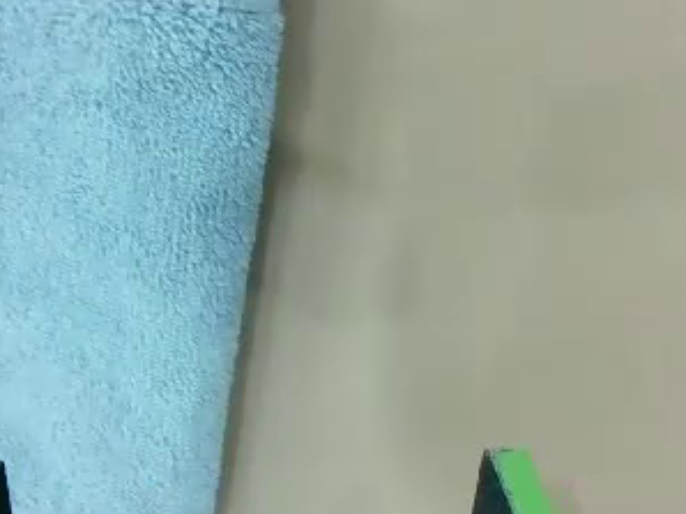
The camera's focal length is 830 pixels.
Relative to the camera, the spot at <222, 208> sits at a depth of 7.5in.
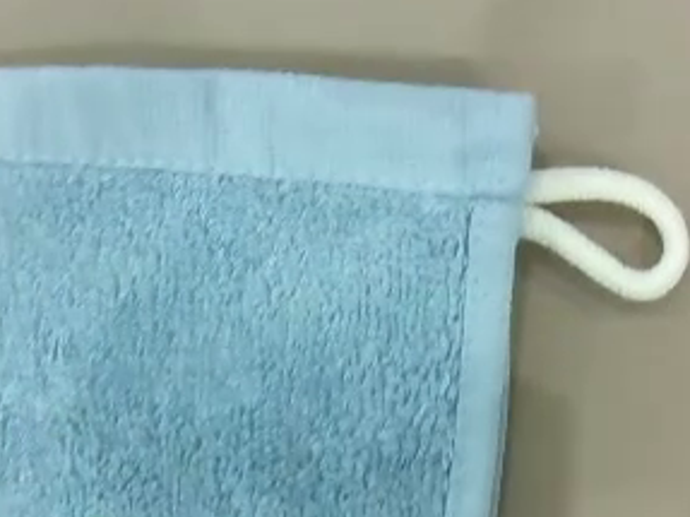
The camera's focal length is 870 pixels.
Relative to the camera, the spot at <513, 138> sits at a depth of 5.7in.
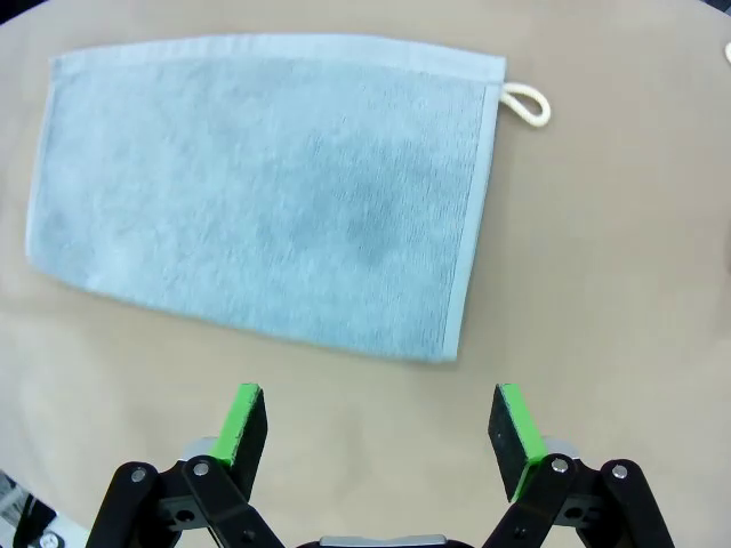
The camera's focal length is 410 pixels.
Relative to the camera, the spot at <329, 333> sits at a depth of 10.0in.
